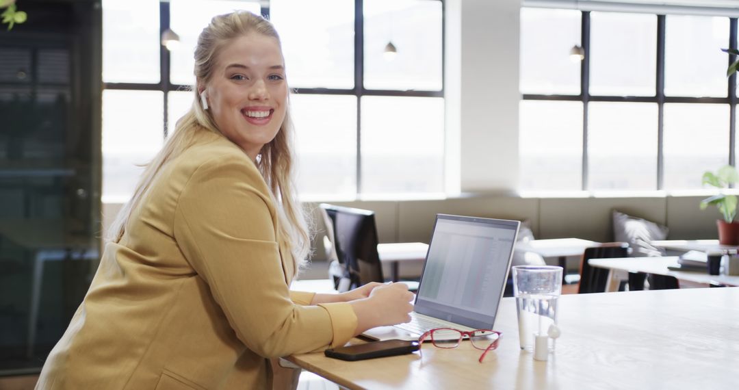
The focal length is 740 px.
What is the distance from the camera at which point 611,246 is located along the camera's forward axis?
174 inches

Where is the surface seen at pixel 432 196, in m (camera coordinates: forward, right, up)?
(6.74, 0.57, -0.01)

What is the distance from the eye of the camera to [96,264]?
3.49 metres

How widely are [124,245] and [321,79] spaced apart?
5327 mm

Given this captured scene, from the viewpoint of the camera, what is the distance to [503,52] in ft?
22.0

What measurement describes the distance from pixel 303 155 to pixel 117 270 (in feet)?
17.3

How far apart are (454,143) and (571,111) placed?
1.41 metres

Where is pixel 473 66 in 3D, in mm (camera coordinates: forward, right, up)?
(6629, 934, 1148)

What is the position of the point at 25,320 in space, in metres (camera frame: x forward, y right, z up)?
(3.43, -1.59, -0.58)

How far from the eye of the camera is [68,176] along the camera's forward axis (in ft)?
11.1

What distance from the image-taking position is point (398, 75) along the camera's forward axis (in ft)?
22.5

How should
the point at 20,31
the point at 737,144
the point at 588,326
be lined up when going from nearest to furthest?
the point at 588,326, the point at 20,31, the point at 737,144

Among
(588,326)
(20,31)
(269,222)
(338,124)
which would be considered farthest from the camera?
(338,124)

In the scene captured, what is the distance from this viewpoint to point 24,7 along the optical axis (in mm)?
3246

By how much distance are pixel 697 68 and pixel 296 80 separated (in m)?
4.25

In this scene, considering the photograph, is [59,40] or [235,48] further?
[59,40]

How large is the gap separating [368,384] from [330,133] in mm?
5541

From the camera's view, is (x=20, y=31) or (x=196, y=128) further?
(x=20, y=31)

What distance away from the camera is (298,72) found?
6594 millimetres

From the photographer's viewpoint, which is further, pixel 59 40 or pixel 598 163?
pixel 598 163

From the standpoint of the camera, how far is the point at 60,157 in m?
3.36

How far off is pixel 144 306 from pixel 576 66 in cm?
665

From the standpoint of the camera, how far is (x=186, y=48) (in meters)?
6.31
